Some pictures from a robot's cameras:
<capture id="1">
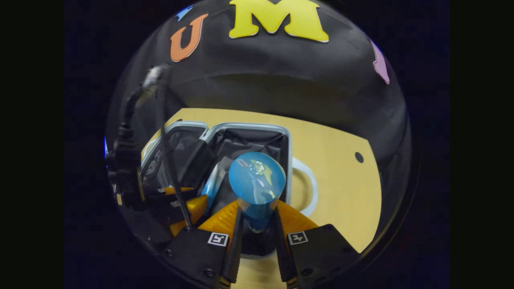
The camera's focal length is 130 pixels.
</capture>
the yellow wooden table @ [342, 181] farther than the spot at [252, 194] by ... 8.8in.
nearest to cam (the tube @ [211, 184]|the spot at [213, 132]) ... The tube @ [211, 184].
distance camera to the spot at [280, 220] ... 3.7in.
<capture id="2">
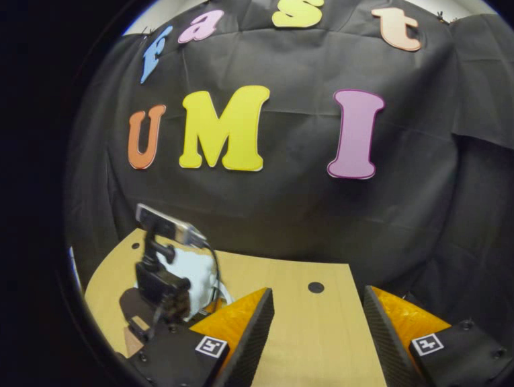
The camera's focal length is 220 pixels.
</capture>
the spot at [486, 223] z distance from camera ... 17.6in.
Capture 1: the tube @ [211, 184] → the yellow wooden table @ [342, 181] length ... 13.3in.
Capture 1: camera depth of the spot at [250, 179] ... 3.2in.
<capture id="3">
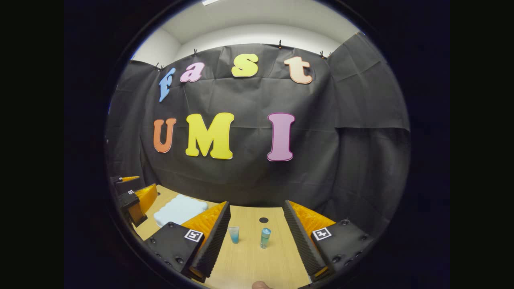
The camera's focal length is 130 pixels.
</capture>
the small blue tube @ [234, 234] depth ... 17.6in.
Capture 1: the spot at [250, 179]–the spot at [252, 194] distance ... 0.4in.
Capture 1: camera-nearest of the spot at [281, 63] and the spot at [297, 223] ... The spot at [297, 223].
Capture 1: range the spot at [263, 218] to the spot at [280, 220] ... 0.7in.
